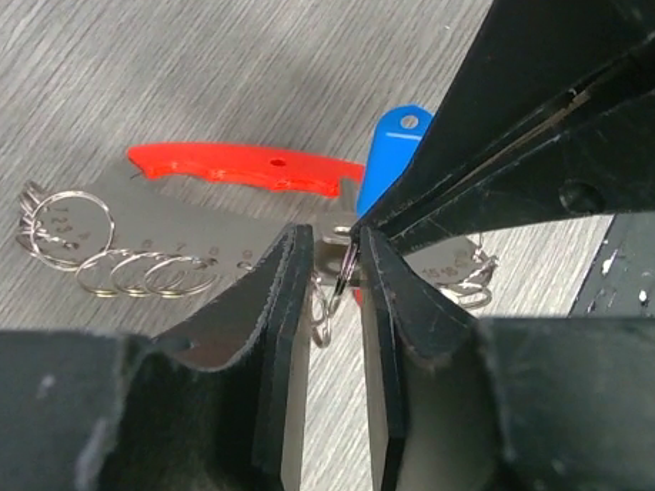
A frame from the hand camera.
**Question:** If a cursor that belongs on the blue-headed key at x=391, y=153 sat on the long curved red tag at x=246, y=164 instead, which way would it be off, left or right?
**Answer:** Left.

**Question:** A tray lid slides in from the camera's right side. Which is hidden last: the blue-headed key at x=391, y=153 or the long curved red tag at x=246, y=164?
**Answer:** The long curved red tag.

